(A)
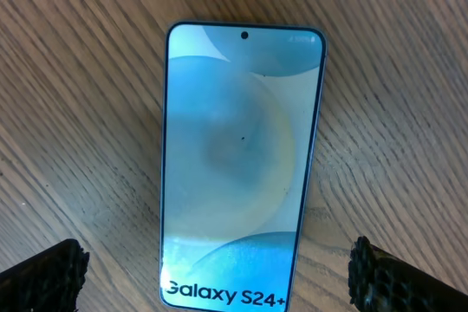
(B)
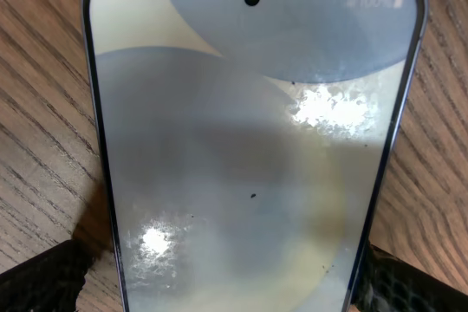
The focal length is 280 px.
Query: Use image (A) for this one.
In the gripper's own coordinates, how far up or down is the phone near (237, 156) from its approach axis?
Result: 0.9 cm up in the tool frame.
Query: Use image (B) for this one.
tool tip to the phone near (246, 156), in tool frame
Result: 0.8 cm right, 3.7 cm up and 0.1 cm forward to get there.
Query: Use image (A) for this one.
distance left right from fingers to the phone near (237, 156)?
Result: Around 0.9 cm right.
